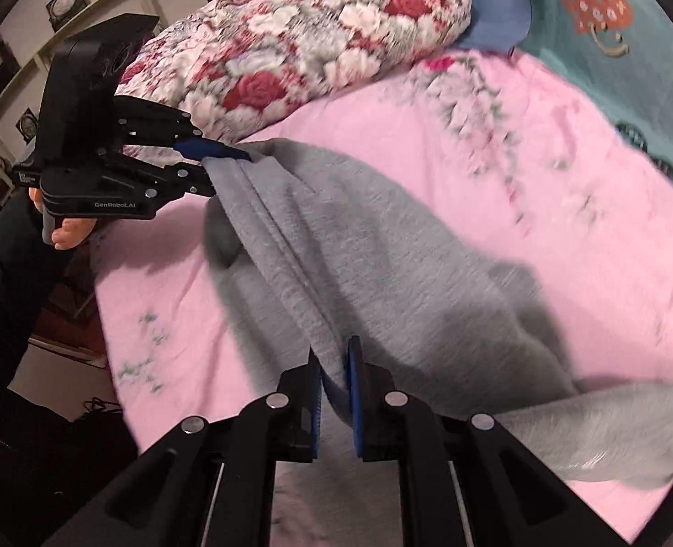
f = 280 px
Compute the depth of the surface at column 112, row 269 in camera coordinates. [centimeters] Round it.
The surface at column 112, row 269 appears at a camera distance of 26 centimeters.
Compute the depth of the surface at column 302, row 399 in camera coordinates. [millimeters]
Measured from the camera, the surface at column 302, row 399 is 80 millimeters away.
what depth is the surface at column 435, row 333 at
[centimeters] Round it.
The surface at column 435, row 333 is at a depth of 14 centimeters.
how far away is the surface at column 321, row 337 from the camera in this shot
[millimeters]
The surface at column 321, row 337 appears at a camera distance of 112 millimeters.
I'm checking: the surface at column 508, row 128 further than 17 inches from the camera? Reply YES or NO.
NO
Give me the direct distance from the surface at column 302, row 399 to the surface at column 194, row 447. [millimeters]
The distance of the surface at column 302, row 399 from the surface at column 194, row 447 is about 37 millimeters.
